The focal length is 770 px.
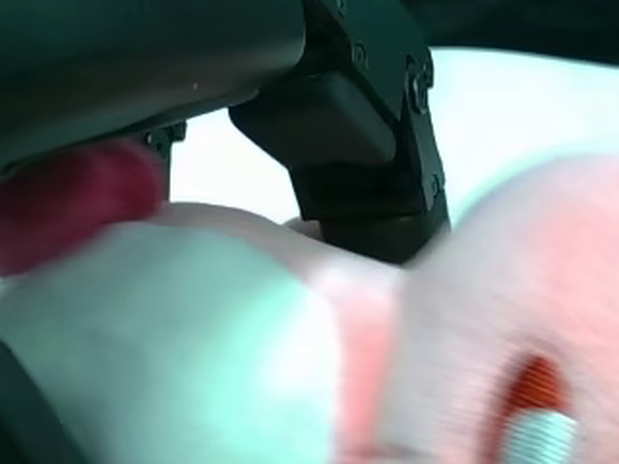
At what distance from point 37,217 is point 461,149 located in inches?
12.85

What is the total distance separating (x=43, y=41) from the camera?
63mm

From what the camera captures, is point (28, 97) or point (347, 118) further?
point (347, 118)

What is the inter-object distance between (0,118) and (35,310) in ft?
0.115

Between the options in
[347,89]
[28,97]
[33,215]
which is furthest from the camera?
[347,89]

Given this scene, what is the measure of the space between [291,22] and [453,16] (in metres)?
0.732

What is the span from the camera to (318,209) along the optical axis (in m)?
0.142

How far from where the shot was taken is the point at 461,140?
405 mm

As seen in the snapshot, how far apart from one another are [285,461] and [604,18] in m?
0.769

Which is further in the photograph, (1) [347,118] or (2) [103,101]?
(1) [347,118]

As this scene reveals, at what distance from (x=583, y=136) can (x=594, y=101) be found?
1.87 inches

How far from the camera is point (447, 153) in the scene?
1.291 ft

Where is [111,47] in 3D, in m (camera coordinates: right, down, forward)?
(-0.017, -0.016, 0.067)

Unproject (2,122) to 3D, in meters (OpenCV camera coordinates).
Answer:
(-0.025, -0.009, 0.064)

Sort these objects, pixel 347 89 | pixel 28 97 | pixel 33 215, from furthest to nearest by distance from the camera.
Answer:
pixel 347 89 > pixel 33 215 > pixel 28 97

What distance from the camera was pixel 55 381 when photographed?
0.088m

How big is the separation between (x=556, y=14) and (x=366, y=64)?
2.316 feet

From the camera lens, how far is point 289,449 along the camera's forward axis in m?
0.078

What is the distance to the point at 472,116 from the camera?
427 millimetres

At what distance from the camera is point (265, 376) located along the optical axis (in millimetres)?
80

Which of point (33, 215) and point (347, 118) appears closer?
point (33, 215)

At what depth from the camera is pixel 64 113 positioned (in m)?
0.068

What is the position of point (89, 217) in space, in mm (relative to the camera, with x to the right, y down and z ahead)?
(-27, -2, 95)
